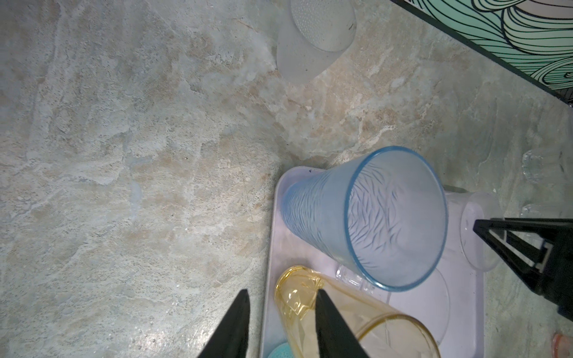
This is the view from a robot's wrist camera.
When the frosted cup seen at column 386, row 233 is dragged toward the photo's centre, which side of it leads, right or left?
left
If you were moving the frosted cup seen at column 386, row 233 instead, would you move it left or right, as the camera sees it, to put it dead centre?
left
